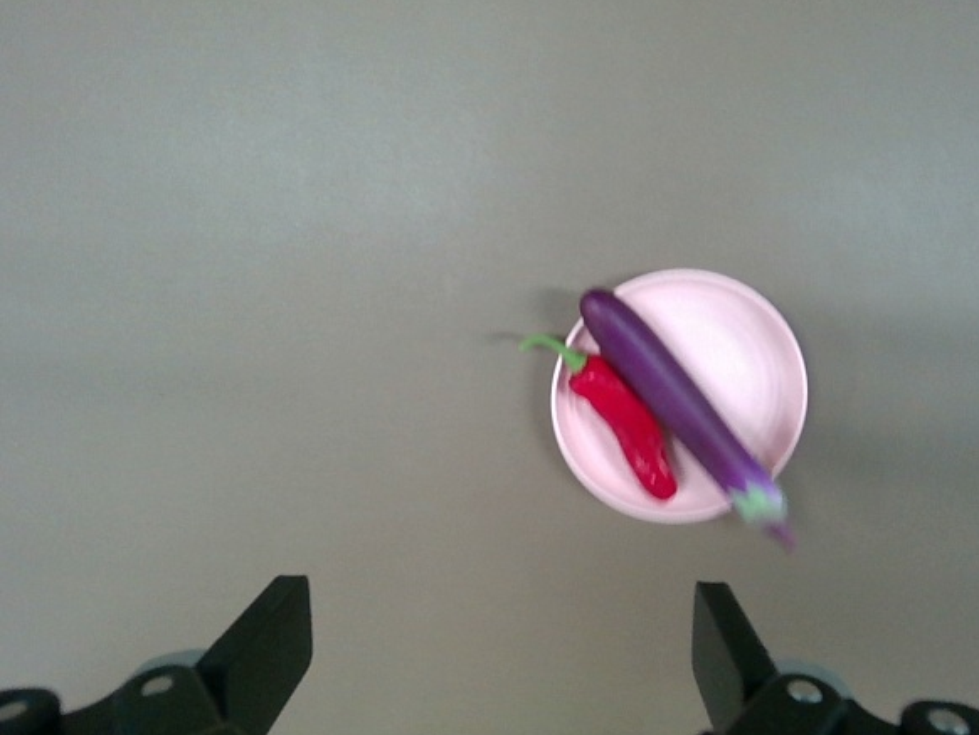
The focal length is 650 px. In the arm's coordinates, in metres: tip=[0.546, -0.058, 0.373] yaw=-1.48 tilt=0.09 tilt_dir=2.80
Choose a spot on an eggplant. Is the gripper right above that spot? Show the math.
Eggplant: pixel (629, 345)
Going straight down, the gripper lands at: (548, 372)
Gap right in the image ≈ 0.062 m
Gap up in the image ≈ 0.028 m
Image right, in the arm's axes = (cos(yaw), sin(yaw)) = (cos(-1.48), sin(-1.48)) = (0.091, -0.996)
Image up, in the arm's axes = (-sin(yaw), cos(yaw)) = (0.996, 0.091)
Move = gap right × image right + gap up × image up = 0.062 × (0.091, -0.996) + 0.028 × (0.996, 0.091) = (0.034, -0.059) m
Goal = tip + move = (0.546, -0.058) + (0.034, -0.059) = (0.580, -0.117) m
Length of the move = √(0.034² + (-0.059)²) = 0.068 m
Lined up (within 0.02 m)? 0.068 ≥ 0.02, so no
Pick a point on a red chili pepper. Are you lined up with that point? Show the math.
Red chili pepper: pixel (596, 382)
Going straight down, the gripper lands at: (548, 372)
Gap right in the image ≈ 0.038 m
Gap up in the image ≈ -0.002 m
Image right, in the arm's axes = (cos(yaw), sin(yaw)) = (cos(-1.48), sin(-1.48)) = (0.091, -0.996)
Image up, in the arm's axes = (-sin(yaw), cos(yaw)) = (0.996, 0.091)
Move = gap right × image right + gap up × image up = 0.038 × (0.091, -0.996) + (-0.002) × (0.996, 0.091) = (0.001, -0.038) m
Goal = tip + move = (0.546, -0.058) + (0.001, -0.038) = (0.547, -0.096) m
Length of the move = √(0.001² + (-0.038)²) = 0.038 m
Lined up (within 0.02 m)? 0.038 ≥ 0.02, so no
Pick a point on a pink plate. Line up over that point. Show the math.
Pink plate: pixel (724, 332)
Going straight down, the gripper lands at: (548, 372)
Gap right in the image ≈ 0.140 m
Gap up in the image ≈ 0.031 m
Image right, in the arm's axes = (cos(yaw), sin(yaw)) = (cos(-1.48), sin(-1.48)) = (0.091, -0.996)
Image up, in the arm's axes = (-sin(yaw), cos(yaw)) = (0.996, 0.091)
Move = gap right × image right + gap up × image up = 0.140 × (0.091, -0.996) + 0.031 × (0.996, 0.091) = (0.044, -0.137) m
Goal = tip + move = (0.546, -0.058) + (0.044, -0.137) = (0.590, -0.195) m
Length of the move = √(0.044² + (-0.137)²) = 0.144 m
Lined up before moving (within 0.02 m)? 0.144 ≥ 0.02, so no
